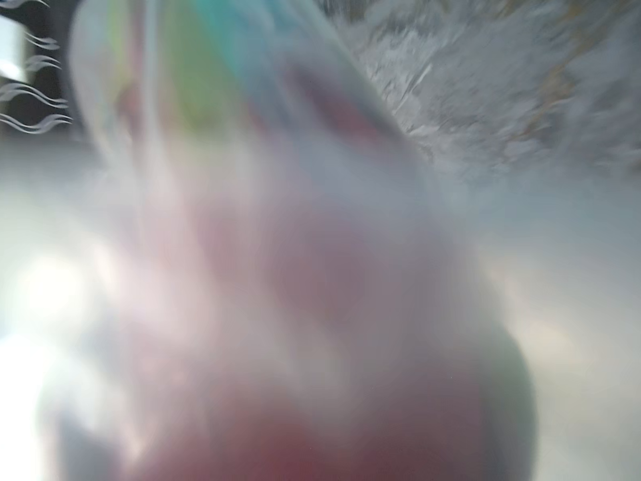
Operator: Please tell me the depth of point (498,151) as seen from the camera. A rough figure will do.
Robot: Approximately 0.13m
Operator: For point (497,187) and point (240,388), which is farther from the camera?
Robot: Point (497,187)
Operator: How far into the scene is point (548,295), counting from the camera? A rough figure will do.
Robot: Approximately 0.14m
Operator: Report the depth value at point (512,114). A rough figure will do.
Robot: Approximately 0.13m
